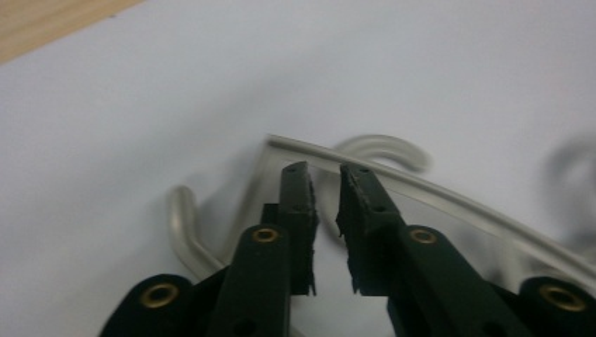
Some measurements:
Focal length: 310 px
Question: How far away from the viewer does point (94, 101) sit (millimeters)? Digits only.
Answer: 162

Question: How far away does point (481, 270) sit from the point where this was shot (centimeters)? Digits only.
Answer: 13.3

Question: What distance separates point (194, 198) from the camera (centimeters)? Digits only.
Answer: 14.6

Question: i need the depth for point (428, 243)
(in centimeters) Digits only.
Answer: 6.9

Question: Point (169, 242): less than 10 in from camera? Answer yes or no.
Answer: yes

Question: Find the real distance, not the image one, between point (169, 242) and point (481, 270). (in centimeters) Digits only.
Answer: 14.0

